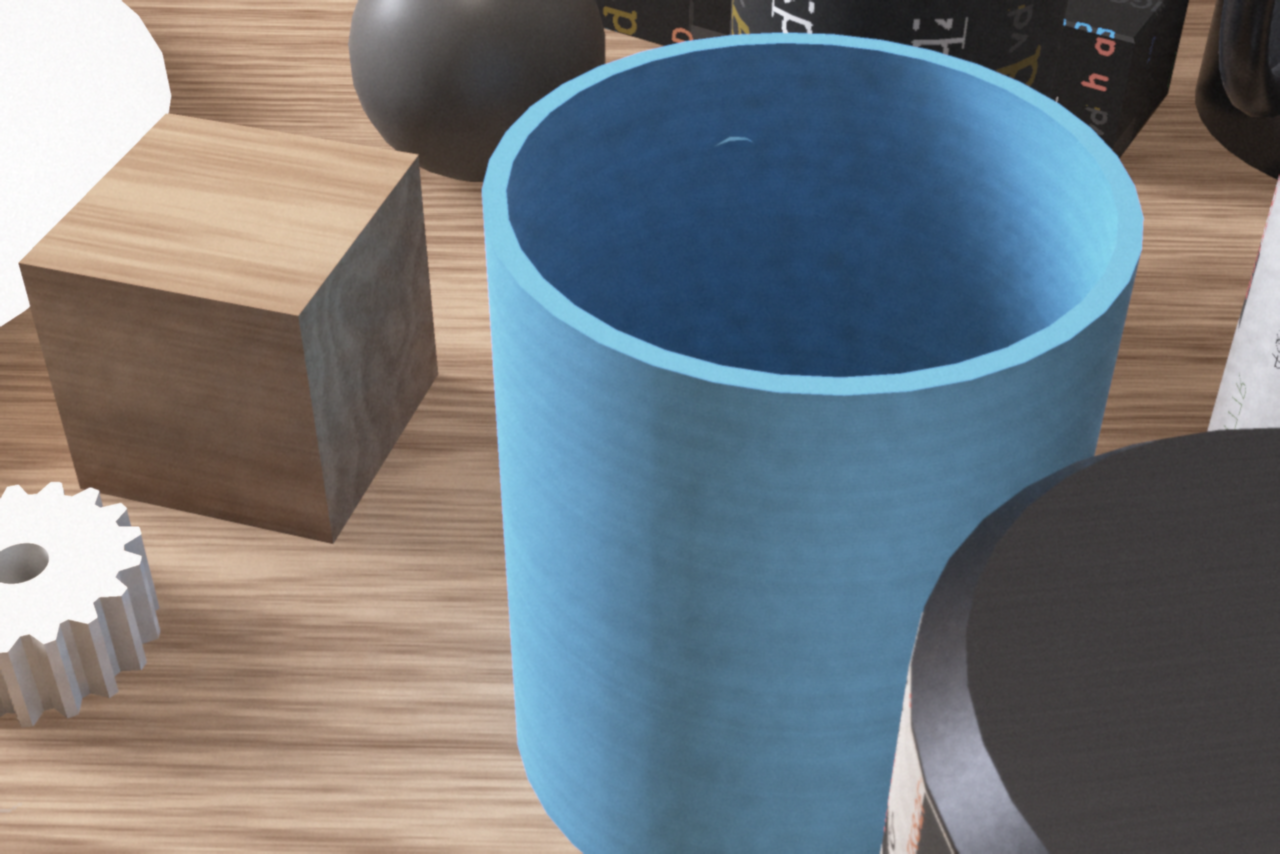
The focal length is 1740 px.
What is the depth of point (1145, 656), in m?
0.141
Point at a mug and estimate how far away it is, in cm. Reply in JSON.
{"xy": [756, 499], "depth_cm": 19.7}
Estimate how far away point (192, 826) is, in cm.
26.2
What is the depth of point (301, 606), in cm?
29.7
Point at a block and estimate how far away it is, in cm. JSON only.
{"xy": [238, 322], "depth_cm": 28.1}
